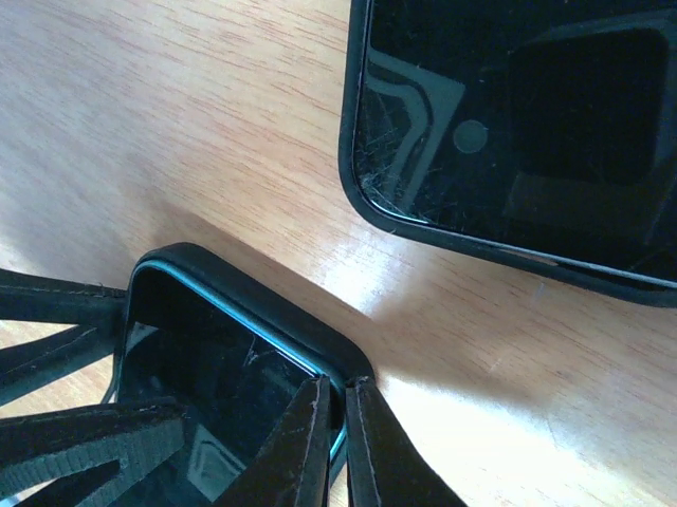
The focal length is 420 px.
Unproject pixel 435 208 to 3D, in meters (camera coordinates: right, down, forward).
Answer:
(0.018, -0.008, 0.076)

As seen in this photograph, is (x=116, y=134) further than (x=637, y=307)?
Yes

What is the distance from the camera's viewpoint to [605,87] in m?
0.06

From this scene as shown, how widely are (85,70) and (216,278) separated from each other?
0.237 ft

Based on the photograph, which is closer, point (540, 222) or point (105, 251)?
point (540, 222)

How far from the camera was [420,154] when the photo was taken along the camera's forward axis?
75 mm

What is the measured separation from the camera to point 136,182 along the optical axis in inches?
4.80

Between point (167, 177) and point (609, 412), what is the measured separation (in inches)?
4.73

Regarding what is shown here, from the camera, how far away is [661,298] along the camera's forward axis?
6.4 cm

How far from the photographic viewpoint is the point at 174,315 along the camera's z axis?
0.12m

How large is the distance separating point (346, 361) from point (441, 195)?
1.83 inches

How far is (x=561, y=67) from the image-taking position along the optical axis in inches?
2.47

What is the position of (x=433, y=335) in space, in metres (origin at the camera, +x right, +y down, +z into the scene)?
(0.022, 0.019, 0.095)

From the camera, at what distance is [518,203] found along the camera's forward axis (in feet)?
0.23

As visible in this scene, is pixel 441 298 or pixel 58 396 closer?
pixel 441 298

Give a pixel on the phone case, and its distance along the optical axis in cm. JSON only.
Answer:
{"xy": [254, 290], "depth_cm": 10.9}

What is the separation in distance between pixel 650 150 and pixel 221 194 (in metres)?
0.09

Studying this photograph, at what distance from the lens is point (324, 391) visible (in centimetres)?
8.4
